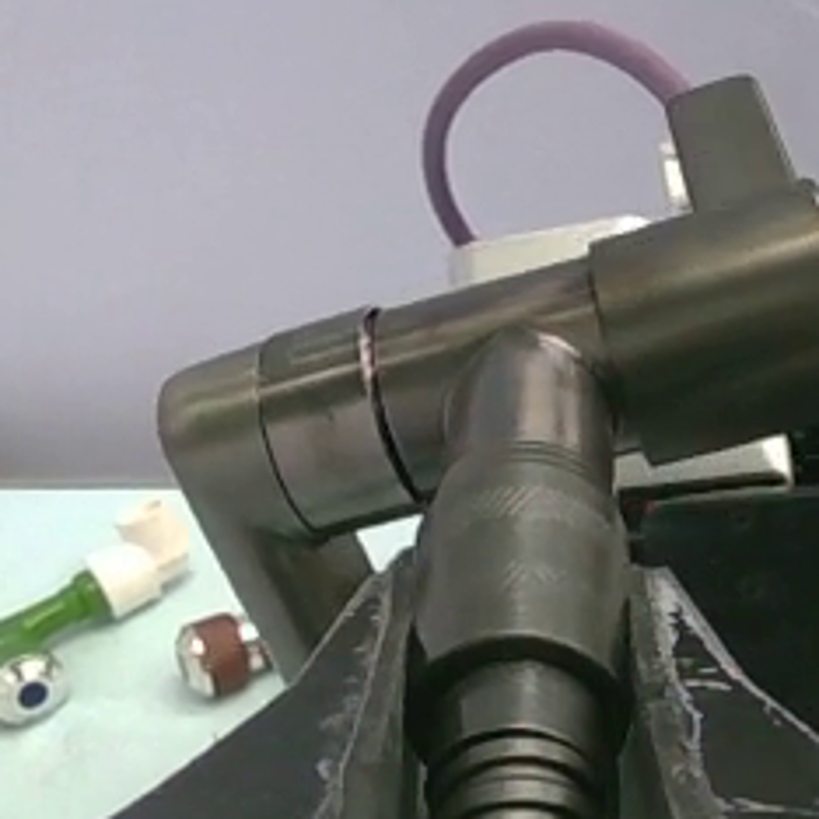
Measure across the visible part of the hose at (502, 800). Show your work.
True span ≈ 1.6 cm
Endpoints: (425, 799), (607, 802)
Span in the image = sqrt((607 - 425)^2 + (802 - 799)^2) = 182 px
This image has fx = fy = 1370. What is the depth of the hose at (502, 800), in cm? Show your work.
Depth = focal length * true span / span in the image = 1370 * 1.6 / 182 = 12.0 cm
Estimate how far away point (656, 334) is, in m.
0.175
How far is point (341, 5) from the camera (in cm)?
75.8
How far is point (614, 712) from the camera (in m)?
0.125
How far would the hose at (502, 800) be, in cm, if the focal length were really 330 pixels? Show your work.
Depth = focal length * true span / span in the image = 330 * 1.6 / 182 = 2.9 cm
